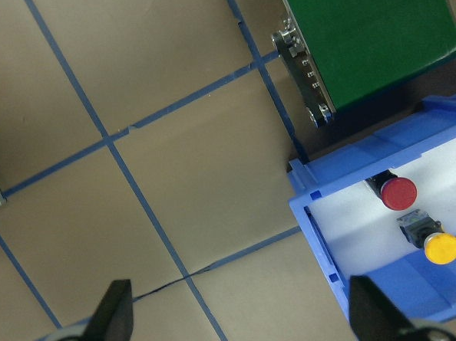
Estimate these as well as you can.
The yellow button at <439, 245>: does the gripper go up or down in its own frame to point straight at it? down
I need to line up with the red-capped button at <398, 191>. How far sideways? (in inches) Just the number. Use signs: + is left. -7.6
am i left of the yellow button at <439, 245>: Yep
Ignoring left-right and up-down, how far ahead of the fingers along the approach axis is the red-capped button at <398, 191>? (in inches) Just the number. 9.3
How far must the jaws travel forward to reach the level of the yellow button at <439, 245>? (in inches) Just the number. 9.5
